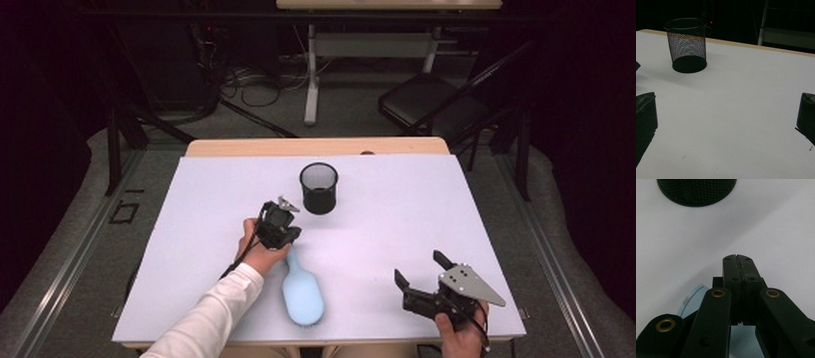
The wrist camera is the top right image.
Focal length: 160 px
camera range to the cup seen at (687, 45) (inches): 12.7
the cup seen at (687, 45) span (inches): 5.0
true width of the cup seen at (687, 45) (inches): 3.0
